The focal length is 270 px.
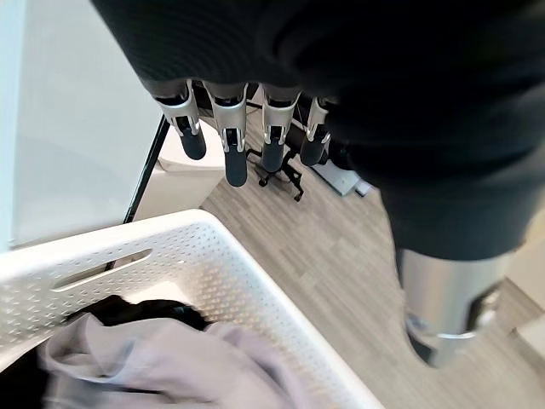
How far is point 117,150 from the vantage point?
0.229 m

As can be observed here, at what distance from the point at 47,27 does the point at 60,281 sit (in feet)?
0.657

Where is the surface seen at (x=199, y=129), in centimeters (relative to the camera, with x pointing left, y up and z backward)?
(4.4, 5.0, -14.9)

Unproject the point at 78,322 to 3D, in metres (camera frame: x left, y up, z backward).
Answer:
(0.201, -0.104, -0.269)

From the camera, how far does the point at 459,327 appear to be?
7.8 cm

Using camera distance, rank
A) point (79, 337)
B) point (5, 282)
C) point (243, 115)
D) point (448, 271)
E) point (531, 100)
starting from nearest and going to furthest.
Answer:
point (531, 100), point (448, 271), point (243, 115), point (5, 282), point (79, 337)

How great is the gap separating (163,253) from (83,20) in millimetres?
238

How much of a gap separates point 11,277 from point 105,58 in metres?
0.175

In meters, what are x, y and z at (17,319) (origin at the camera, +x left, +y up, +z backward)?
(0.233, -0.090, -0.236)

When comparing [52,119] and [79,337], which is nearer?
[52,119]

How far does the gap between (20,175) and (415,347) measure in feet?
0.861

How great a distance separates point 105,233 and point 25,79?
13.7 cm

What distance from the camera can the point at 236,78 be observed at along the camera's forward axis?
0.069 metres

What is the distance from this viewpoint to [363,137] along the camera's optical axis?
0.057 metres

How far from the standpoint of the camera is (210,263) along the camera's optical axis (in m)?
0.370

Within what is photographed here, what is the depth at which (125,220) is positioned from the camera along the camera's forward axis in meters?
0.302

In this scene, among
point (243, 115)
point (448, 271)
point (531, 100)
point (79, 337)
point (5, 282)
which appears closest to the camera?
point (531, 100)

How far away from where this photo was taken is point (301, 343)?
0.304 m

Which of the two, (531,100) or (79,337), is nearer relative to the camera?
(531,100)

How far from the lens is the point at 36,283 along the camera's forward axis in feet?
0.724

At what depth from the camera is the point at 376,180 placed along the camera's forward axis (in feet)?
0.198

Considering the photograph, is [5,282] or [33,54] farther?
[5,282]

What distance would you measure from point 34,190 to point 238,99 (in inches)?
7.42
